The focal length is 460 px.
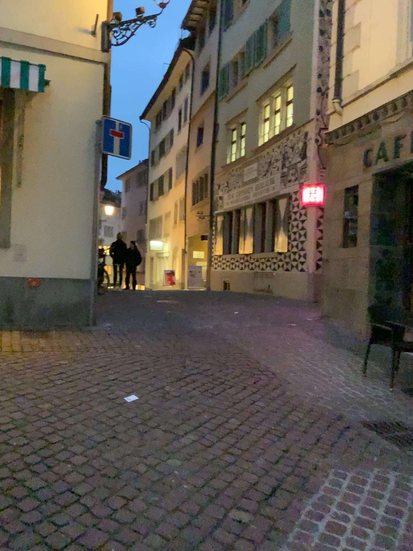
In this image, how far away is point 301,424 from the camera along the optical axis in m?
3.62

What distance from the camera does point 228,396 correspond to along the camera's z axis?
13.4ft

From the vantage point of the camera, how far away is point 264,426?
11.4 feet

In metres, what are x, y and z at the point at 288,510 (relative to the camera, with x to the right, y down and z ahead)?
(0.44, 1.27, 2.41)

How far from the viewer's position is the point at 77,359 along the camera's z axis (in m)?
4.72

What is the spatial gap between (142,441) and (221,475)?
2.01 ft

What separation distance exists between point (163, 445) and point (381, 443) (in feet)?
5.38

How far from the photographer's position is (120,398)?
3.74m

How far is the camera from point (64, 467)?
260cm

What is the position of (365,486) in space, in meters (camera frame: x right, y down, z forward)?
(0.95, 1.29, 2.72)

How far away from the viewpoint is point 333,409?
4.03m

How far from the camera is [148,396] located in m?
3.88

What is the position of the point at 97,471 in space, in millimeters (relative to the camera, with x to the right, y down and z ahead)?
(-618, 1145, 2592)

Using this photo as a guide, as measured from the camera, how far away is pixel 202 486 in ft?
8.42
